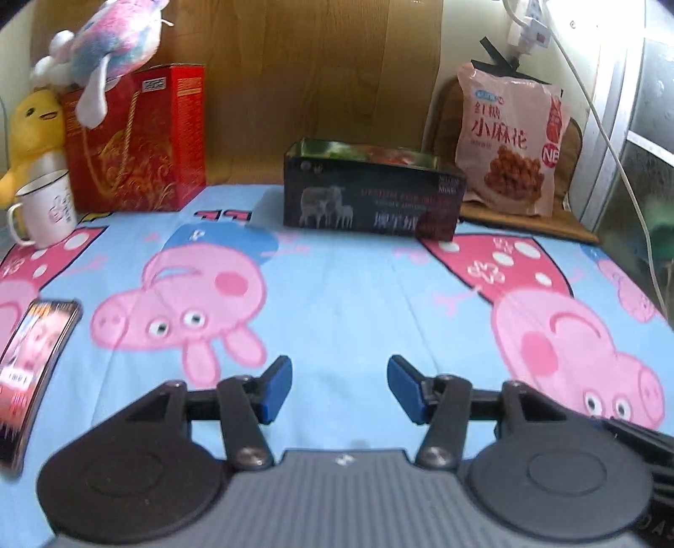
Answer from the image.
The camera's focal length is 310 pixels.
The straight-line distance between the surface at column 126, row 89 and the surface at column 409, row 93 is 0.408 metres.
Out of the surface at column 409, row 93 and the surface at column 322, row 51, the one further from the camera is the surface at column 409, row 93.
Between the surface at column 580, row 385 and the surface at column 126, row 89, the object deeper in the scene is the surface at column 126, row 89.
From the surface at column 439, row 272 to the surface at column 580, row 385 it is 0.177 metres.
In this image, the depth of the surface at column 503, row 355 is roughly 0.224 metres.
